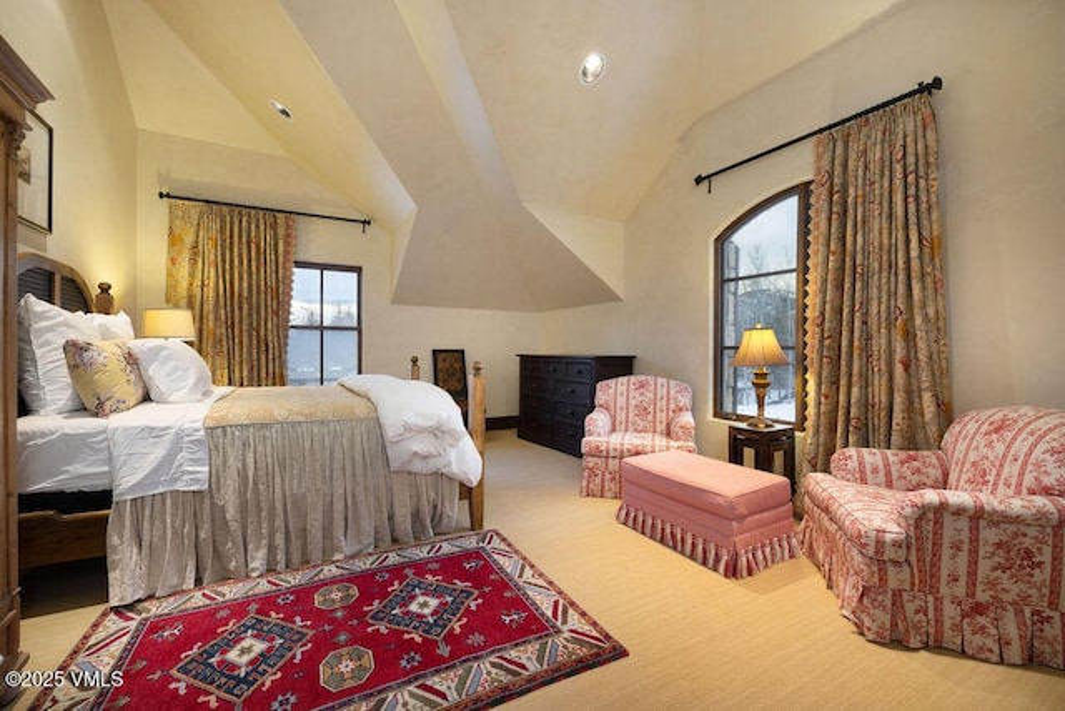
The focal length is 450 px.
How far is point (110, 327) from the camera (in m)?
2.639
